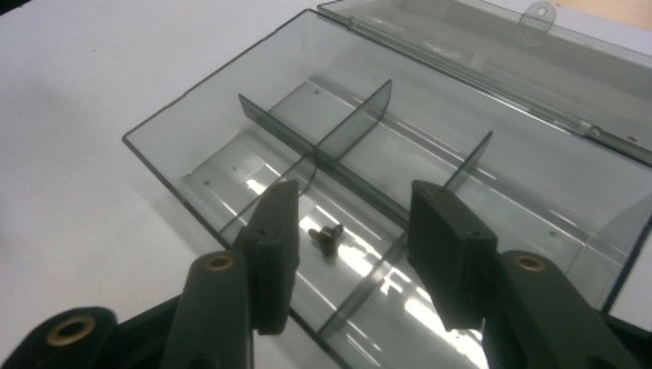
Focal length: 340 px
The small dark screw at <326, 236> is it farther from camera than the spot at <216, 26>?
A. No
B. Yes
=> A. No
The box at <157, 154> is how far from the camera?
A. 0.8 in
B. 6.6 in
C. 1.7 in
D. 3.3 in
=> B. 6.6 in
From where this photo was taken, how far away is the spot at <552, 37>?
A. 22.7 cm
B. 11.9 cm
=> A. 22.7 cm
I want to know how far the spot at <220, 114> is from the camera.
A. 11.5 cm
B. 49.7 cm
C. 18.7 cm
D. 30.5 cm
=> C. 18.7 cm
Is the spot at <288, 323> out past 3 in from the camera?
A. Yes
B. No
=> A. Yes
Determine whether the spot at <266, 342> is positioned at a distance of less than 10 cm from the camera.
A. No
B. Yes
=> A. No
